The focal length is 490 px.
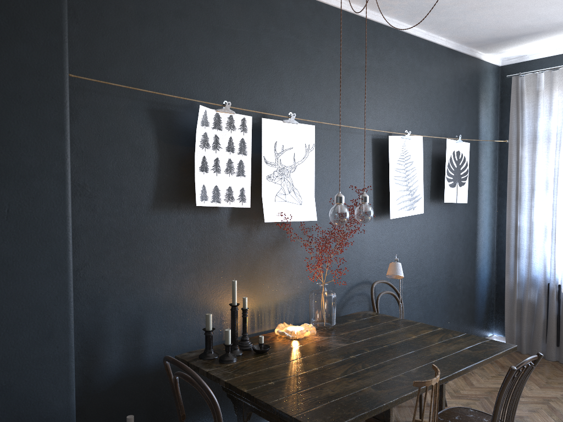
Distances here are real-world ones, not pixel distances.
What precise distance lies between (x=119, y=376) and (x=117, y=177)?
1.05 meters

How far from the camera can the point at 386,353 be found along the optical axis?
8.78 feet

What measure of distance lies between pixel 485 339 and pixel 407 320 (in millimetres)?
565

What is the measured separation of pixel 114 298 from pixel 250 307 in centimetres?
90

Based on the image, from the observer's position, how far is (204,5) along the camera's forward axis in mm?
2821

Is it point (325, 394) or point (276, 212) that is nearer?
point (325, 394)

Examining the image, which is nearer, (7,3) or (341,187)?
(7,3)

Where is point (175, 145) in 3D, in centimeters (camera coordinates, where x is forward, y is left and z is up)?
(274, 59, 41)

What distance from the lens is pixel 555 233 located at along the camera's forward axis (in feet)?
15.1

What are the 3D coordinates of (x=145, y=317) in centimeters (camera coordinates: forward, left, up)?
(266, 74, -54)

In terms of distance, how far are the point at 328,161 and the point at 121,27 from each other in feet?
5.43

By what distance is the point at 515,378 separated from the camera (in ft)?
7.60

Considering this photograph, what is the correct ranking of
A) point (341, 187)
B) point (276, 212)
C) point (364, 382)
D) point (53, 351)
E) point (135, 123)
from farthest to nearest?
point (341, 187) → point (276, 212) → point (135, 123) → point (364, 382) → point (53, 351)

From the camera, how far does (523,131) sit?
4843mm

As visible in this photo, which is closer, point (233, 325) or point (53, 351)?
point (53, 351)

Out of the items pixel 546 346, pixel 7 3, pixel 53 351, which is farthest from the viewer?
pixel 546 346

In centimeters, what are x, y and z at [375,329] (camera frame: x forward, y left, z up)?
(315, -61, -72)

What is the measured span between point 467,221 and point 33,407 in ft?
13.4

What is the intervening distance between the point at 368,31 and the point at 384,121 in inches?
27.8

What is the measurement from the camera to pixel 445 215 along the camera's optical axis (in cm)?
458

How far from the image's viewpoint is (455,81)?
15.1 ft

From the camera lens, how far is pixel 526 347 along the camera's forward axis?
16.0ft

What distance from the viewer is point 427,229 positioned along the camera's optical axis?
14.4 feet
